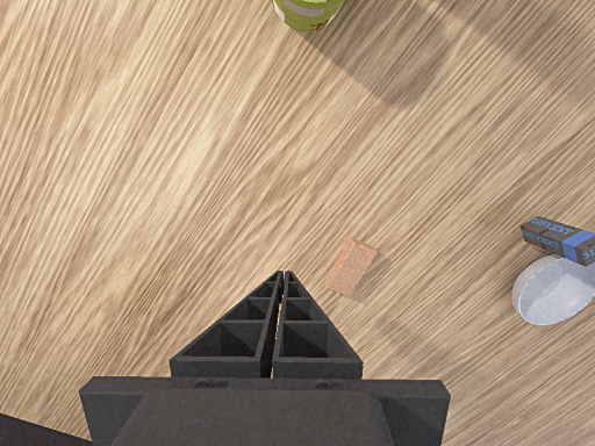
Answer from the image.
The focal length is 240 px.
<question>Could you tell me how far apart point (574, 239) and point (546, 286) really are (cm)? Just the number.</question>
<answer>9.7</answer>
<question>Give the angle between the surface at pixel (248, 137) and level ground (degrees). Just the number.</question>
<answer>0</answer>
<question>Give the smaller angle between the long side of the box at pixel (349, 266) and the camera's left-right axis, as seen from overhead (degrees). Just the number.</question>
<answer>65</answer>
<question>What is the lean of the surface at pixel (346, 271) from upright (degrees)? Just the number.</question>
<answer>89</answer>
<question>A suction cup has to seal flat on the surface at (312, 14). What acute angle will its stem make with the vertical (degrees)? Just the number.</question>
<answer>87</answer>
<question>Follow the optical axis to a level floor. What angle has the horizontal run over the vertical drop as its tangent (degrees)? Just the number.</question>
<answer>20</answer>
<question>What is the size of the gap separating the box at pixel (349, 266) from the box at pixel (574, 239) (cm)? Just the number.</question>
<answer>14.6</answer>
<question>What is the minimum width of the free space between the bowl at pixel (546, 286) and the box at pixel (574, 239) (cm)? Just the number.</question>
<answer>1.6</answer>
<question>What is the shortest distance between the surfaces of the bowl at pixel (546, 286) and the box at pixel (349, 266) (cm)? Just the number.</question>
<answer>15.2</answer>
